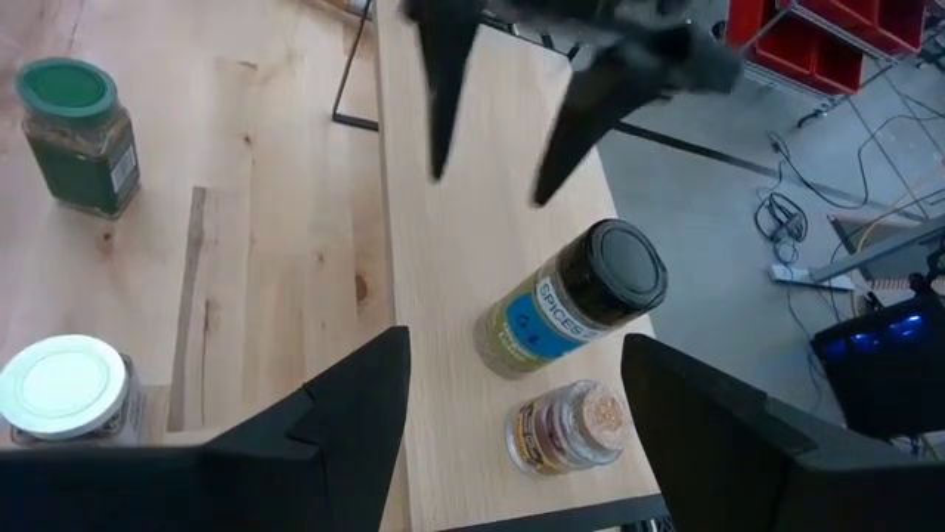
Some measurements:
Prompt: how long the green-lidded oregano jar at column 77, row 120 is?
Response: I make the green-lidded oregano jar at column 77, row 120 about 11.1 centimetres.

Prompt: distance from the green lid at column 67, row 90 to the dark-lidded spice jar at column 595, row 287?
Response: Somewhere around 31.8 centimetres.

Prompt: How wide do my fingers need to spread to hold the dark-lidded spice jar at column 595, row 287?
Response: Just about 4.0 centimetres.

Prompt: open gripper how much for the green-lidded oregano jar at column 77, row 120?
Response: roughly 6.0 centimetres

